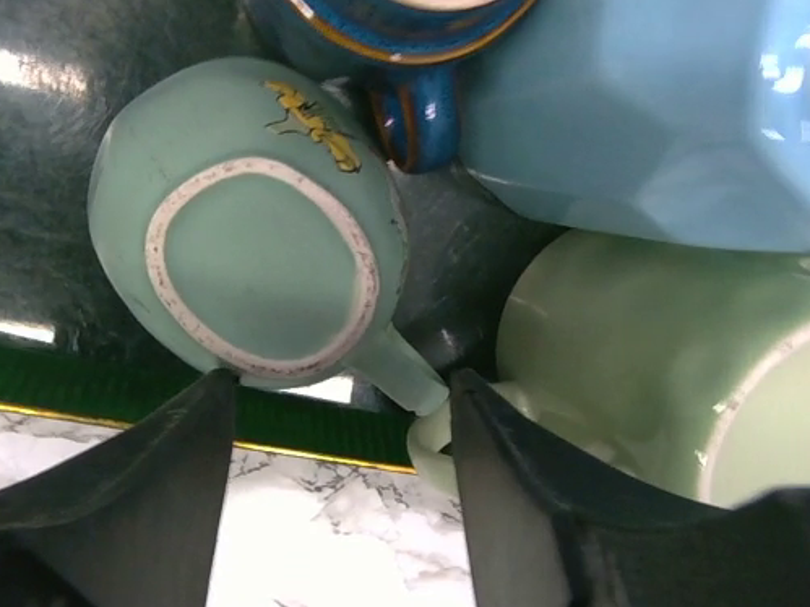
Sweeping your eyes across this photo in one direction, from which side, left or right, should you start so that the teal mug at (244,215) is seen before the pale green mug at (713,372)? left
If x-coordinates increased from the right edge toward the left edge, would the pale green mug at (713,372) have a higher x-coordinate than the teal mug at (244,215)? no
